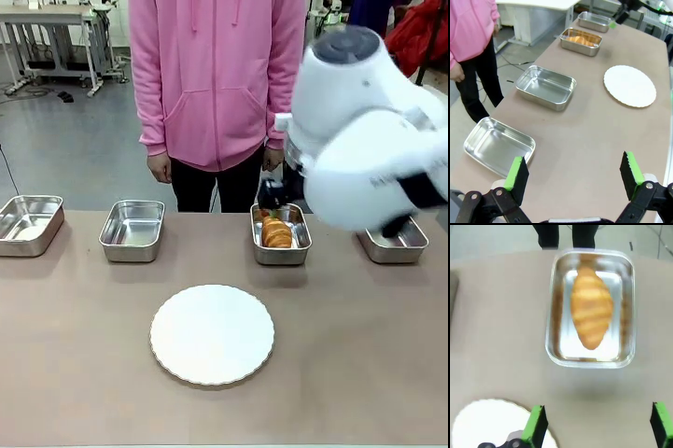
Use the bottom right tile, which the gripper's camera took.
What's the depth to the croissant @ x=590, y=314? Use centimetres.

27.9 centimetres

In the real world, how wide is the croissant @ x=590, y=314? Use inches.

2.6 inches

